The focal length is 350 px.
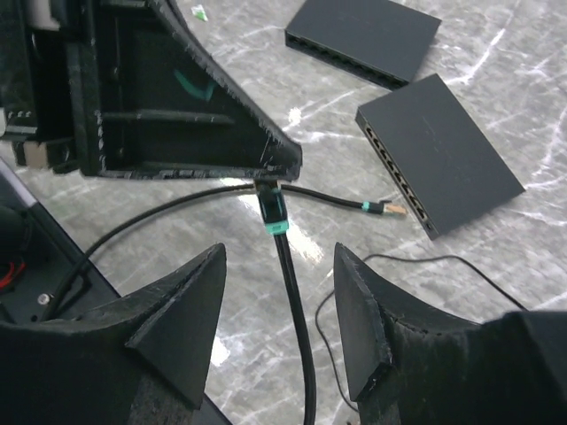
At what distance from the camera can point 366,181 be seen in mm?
372

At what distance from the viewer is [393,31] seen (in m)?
0.404

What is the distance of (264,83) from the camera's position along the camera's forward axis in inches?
16.35

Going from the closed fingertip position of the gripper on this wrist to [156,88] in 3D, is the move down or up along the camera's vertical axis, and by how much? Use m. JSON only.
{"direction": "up", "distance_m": 0.067}

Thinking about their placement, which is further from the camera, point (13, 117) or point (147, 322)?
point (13, 117)

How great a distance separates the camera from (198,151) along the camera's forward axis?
148mm

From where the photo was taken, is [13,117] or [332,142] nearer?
[13,117]

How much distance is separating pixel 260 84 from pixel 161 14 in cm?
30.4

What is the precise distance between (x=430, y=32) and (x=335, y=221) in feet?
0.826

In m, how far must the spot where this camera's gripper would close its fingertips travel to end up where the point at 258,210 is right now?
0.219

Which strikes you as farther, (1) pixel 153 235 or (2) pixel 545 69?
(2) pixel 545 69

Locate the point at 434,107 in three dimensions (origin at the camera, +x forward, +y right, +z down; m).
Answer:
(0.369, 0.154, -0.110)

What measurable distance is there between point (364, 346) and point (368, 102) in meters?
0.335

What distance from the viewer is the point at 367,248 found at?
34.9 centimetres

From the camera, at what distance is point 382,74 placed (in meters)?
0.390

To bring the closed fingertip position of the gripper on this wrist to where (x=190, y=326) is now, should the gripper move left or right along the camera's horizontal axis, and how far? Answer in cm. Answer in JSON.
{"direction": "left", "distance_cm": 2.3}

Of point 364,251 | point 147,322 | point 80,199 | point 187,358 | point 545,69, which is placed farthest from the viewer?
point 545,69

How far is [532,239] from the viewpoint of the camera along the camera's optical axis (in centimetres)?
34.7

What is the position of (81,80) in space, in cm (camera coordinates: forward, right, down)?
(12.1, -7.3, -4.6)

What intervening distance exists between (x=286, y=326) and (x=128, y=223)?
19.2cm

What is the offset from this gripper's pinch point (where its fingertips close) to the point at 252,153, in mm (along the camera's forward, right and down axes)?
(1, -11, -43)

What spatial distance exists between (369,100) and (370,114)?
0.044m

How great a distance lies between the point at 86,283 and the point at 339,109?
32.7cm

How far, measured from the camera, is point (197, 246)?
13.97 inches

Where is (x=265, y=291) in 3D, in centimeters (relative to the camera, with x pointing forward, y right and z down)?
(33.9, -2.4, 7.9)

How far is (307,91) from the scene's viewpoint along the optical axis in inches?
16.14

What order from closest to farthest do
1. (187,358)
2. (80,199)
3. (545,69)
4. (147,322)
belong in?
(147,322), (187,358), (80,199), (545,69)
